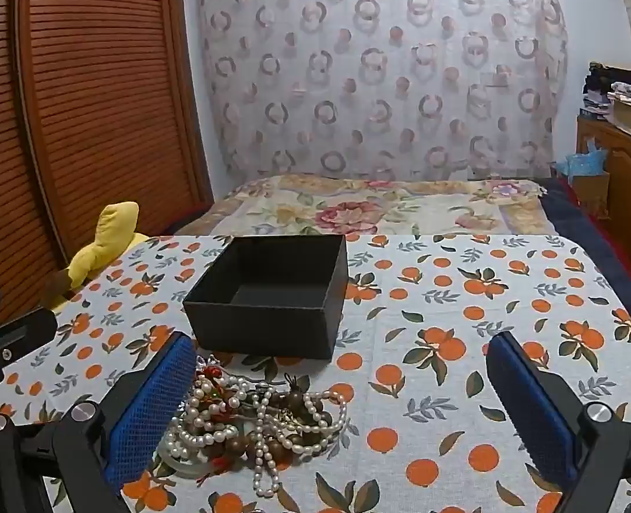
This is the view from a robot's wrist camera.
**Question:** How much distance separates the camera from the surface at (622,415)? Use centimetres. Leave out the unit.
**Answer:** 17.6

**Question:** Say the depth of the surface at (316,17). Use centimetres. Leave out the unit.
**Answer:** 181.0

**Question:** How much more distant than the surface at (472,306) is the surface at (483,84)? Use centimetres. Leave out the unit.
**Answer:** 142.4

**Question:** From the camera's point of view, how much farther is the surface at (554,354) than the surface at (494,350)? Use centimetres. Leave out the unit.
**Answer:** 15.1

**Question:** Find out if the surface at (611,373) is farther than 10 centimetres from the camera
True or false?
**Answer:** True.

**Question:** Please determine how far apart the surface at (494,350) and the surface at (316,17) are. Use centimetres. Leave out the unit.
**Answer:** 224.5

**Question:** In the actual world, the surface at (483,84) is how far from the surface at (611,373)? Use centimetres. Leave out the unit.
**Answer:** 202.7

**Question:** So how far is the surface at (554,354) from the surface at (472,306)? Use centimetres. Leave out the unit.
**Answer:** 9.9

